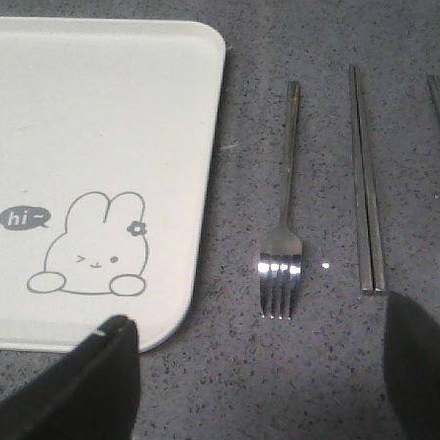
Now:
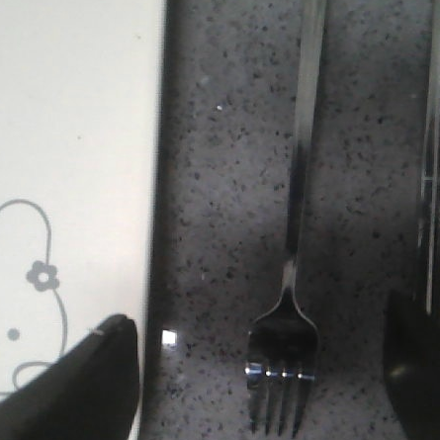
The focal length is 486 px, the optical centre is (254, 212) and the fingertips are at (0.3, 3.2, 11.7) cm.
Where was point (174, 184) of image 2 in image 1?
[217, 186]
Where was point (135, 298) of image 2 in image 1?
[192, 237]
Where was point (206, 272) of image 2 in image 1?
[234, 227]
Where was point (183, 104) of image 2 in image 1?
[223, 150]
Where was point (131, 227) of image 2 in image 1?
[191, 204]
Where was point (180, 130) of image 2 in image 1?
[221, 162]
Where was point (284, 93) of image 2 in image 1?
[277, 145]
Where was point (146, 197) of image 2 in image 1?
[202, 186]
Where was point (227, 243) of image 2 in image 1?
[247, 213]
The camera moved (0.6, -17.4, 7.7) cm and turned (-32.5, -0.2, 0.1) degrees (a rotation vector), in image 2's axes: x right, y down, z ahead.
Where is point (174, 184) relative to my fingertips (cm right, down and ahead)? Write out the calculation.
In image 1: (217, 186)
Lens distortion: small
Without the rotation = (217, 186) rotated by (32.5, 0.2, -0.1) degrees = (210, -135)
Parallax in y = -135 − 184 = -319 px
Pixels from centre = -135 − 212 = -347 px
Depth = (focal length × move down − pixels from centre × move ahead) ÷ parallax = (486 × (-17.4) − (-347) × 7.7) ÷ (-319) = (-8456.4 − (-2671.9)) ÷ (-319) = -5784.5 ÷ (-319) = 18.1 cm
Right of the camera = (x − centre x) × depth ÷ focal length = (174 − 254) × 18.1 ÷ 486 = -3.0 cm
Down from the camera = (y − centre y) × depth ÷ focal length = (184 − 212) × 18.1 ÷ 486 = -1.0 cm
Offset = (right, down, depth) − fingertips = (-3.0, -1.0, 18.1) − (0.3, 3.2, 11.7) = (-3.3, -4.2, 6.4) cm
If I closed now, would that point be between the fingertips? no
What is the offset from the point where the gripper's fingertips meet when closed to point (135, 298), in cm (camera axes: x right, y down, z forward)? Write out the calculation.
In image 1: (192, 237)
Lens distortion: small
Without the rotation = (192, 237) rotated by (32.5, 0.2, -0.1) degrees = (185, -63)
Parallax in y = -63 − 298 = -361 px
Pixels from centre = -63 − 212 = -275 px
Depth = (focal length × move down − pixels from centre × move ahead) ÷ parallax = (486 × (-17.4) − (-275) × 7.7) ÷ (-361) = (-8456.4 − (-2117.5)) ÷ (-361) = -6338.9 ÷ (-361) = 17.6 cm
Right of the camera = (x − centre x) × depth ÷ focal length = (135 − 254) × 17.6 ÷ 486 = -4.3 cm
Down from the camera = (y − centre y) × depth ÷ focal length = (298 − 212) × 17.6 ÷ 486 = 3.1 cm
Offset = (right, down, depth) − fingertips = (-4.3, 3.1, 17.6) − (0.3, 3.2, 11.7) = (-4.6, -0.1, 5.9) cm
If I closed now, would that point be between the fingertips? no
